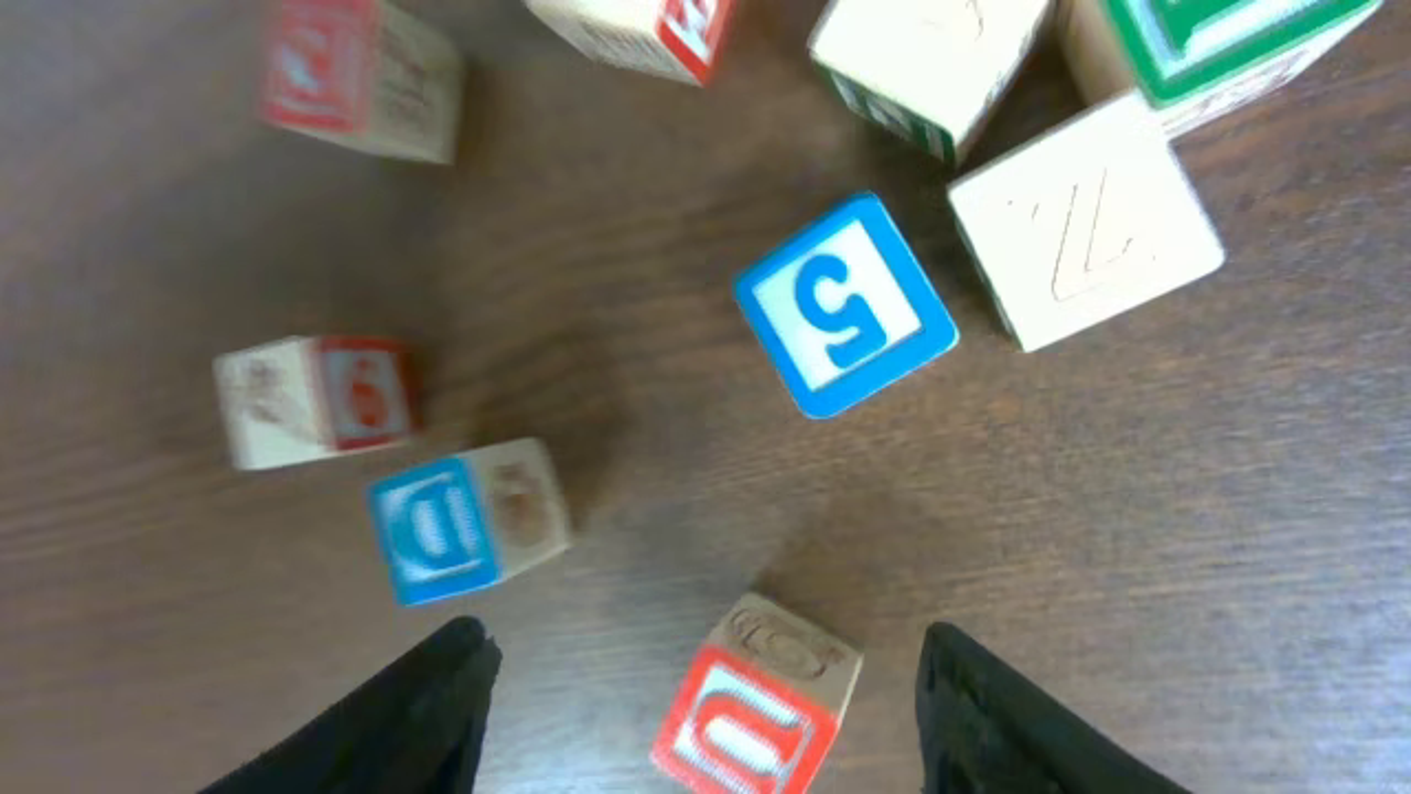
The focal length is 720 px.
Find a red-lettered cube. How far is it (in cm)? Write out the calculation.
Pixel: (316, 389)
Endpoints: (305, 337), (328, 454)
Apparent size = √((328 - 305)² + (454 - 337)²) = 119 px
Physical size ≈ 2.9 cm
Depth = focal length × physical size / apparent size = 720 × 2.9 / 119 = 17.5 cm
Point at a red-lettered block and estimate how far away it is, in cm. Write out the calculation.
Pixel: (752, 724)
Endpoints: (687, 673), (829, 744)
Apparent size = √((829 - 687)² + (744 - 673)²) = 159 px
Physical size ≈ 2.9 cm
Depth = focal length × physical size / apparent size = 720 × 2.9 / 159 = 13.1 cm
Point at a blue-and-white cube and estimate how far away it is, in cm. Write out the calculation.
Pixel: (841, 305)
Endpoints: (767, 353), (919, 263)
Apparent size = √((919 - 767)² + (353 - 263)²) = 177 px
Physical size ≈ 3.0 cm
Depth = focal length × physical size / apparent size = 720 × 3.0 / 177 = 12.2 cm
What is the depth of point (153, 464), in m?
0.24
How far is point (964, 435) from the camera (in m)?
0.15
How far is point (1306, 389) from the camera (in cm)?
12.7
